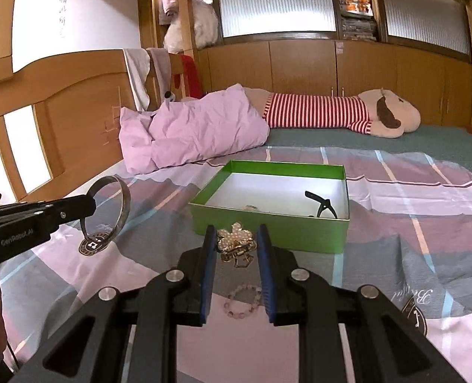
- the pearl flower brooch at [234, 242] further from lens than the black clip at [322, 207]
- no
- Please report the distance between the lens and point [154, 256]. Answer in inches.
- 15.2 inches
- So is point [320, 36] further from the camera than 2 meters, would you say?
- no
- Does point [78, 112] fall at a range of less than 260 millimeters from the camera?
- no
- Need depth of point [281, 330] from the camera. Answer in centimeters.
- 24.6 centimeters
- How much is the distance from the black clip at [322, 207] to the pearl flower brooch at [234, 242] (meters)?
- 0.263 meters
